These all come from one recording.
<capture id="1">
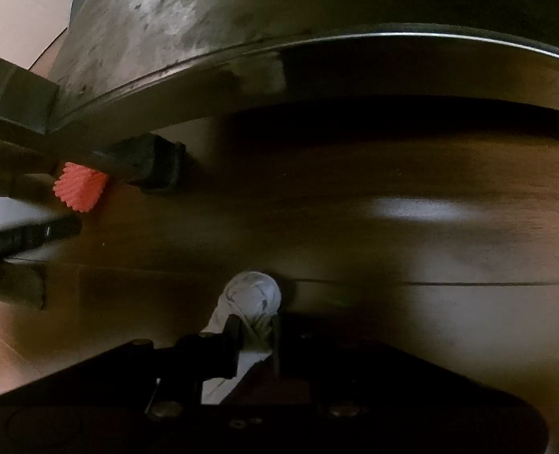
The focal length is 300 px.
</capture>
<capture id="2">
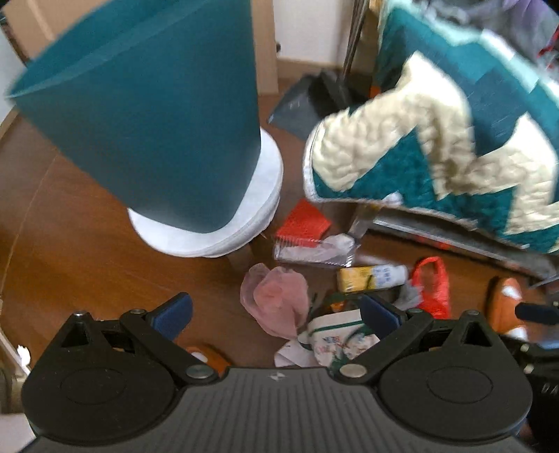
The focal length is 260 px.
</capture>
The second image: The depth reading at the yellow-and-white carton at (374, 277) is 19 inches.
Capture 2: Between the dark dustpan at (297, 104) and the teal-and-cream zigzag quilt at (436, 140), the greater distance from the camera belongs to the dark dustpan.
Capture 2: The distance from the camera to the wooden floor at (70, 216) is 25 inches.
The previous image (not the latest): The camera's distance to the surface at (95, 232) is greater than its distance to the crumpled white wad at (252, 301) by 3 inches.
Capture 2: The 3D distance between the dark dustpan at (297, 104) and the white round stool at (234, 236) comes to 19 inches.
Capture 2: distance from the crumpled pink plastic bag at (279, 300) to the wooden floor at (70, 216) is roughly 28 inches
